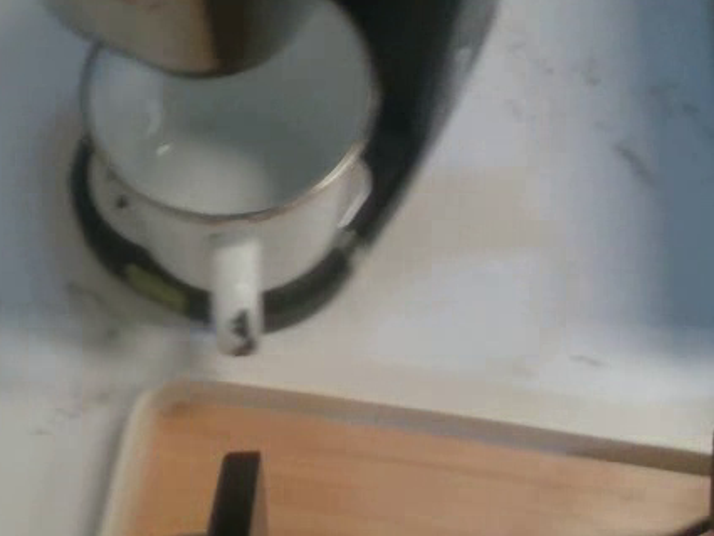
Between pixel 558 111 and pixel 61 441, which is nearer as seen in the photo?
pixel 61 441

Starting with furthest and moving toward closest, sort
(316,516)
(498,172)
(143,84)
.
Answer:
(498,172)
(316,516)
(143,84)

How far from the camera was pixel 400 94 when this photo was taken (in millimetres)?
357

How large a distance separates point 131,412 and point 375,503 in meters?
0.092

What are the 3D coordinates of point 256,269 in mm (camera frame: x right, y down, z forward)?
(-30, 0, 300)

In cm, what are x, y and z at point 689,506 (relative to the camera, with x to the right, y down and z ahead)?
(11.7, 8.5, 36.8)

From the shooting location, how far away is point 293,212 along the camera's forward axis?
11.51 inches

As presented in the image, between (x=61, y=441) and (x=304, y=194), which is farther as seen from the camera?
(x=61, y=441)

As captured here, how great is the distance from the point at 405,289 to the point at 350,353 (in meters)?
0.033

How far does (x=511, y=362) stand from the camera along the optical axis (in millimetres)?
382

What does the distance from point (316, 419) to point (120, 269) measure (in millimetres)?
90

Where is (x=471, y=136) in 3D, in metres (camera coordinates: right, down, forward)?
(0.046, -0.052, 0.413)

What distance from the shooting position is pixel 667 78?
429 millimetres

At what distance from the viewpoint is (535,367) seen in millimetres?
382

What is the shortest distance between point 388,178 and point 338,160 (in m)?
0.084

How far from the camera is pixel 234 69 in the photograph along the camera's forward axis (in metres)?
0.239

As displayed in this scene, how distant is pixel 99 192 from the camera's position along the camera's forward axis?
36.9 centimetres

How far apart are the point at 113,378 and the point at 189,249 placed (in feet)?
0.256

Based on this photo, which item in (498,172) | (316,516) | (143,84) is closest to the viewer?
(143,84)

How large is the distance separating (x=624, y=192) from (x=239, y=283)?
0.183m

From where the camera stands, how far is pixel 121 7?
216 millimetres

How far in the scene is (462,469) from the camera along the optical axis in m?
0.365
